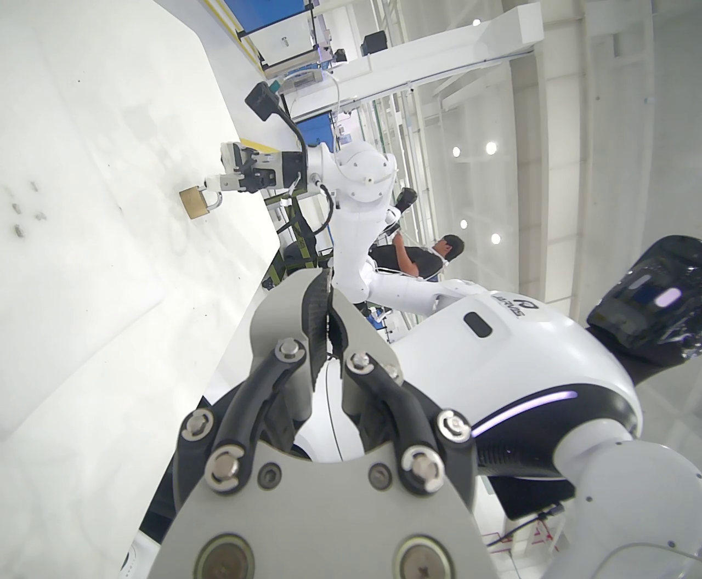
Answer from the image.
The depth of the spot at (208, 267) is 0.438 metres.
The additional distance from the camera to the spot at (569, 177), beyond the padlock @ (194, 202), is 2.714 metres.
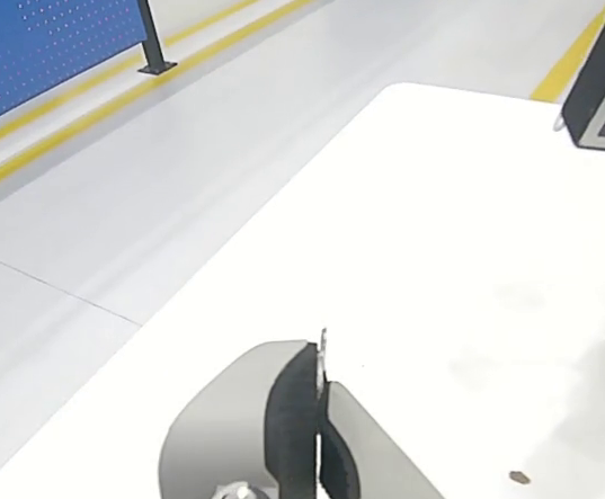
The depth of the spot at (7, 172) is 2.114 metres.
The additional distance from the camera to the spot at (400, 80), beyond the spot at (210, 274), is 1.950 metres.
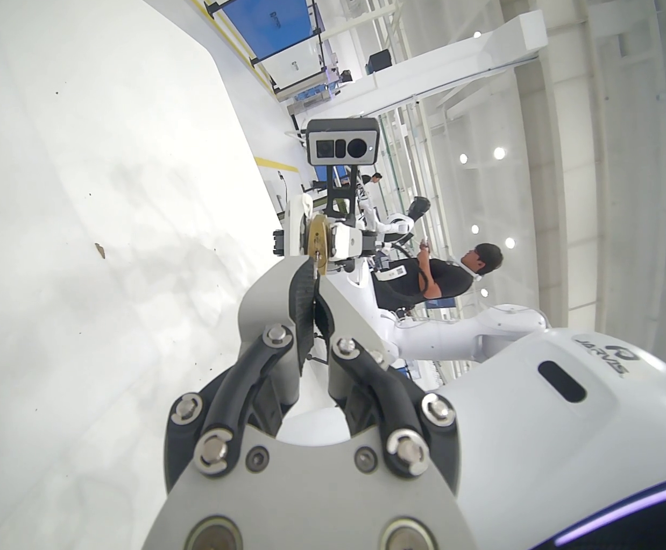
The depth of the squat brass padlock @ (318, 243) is 0.154 metres.
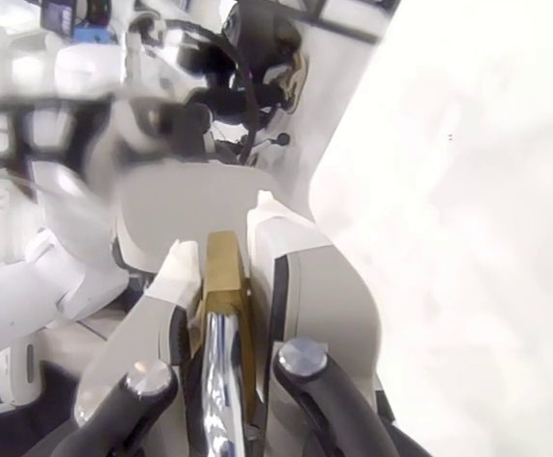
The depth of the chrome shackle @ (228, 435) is 0.090 metres.
